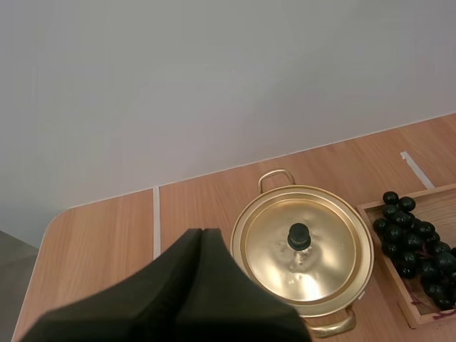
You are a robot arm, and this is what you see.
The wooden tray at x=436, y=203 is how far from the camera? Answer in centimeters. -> 40.7 cm
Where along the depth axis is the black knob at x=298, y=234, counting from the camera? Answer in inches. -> 12.6 in
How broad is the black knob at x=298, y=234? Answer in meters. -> 0.026 m
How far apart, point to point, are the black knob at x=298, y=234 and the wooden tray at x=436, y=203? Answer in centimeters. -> 24.4 cm
